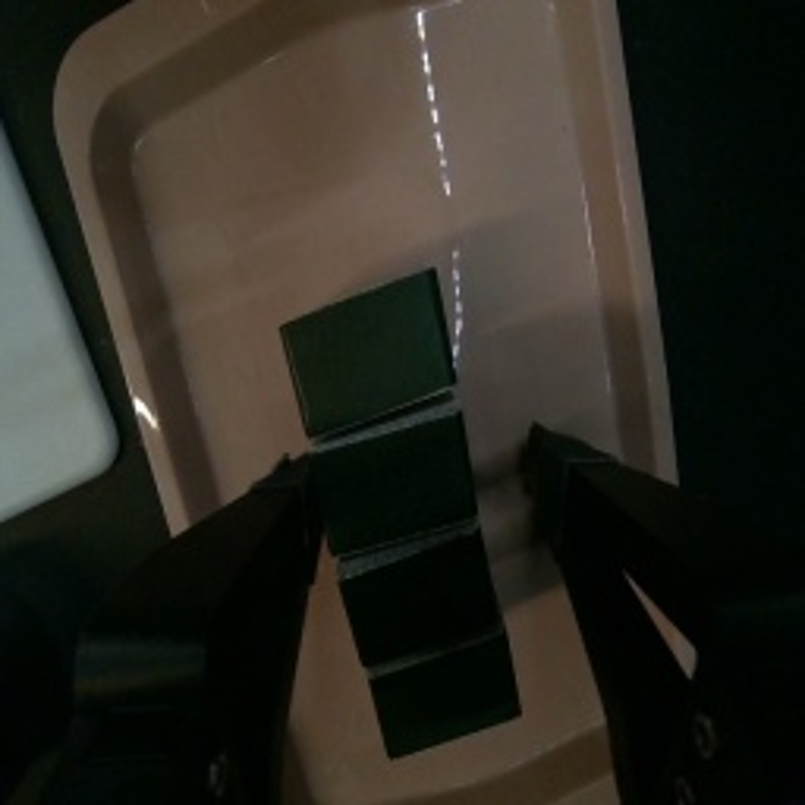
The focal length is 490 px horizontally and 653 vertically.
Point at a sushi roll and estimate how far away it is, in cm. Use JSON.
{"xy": [378, 366], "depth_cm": 12.2}
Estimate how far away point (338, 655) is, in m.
0.17
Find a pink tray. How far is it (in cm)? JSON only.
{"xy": [221, 221], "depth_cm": 14.4}
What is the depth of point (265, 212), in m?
0.14
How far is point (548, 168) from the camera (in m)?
0.15
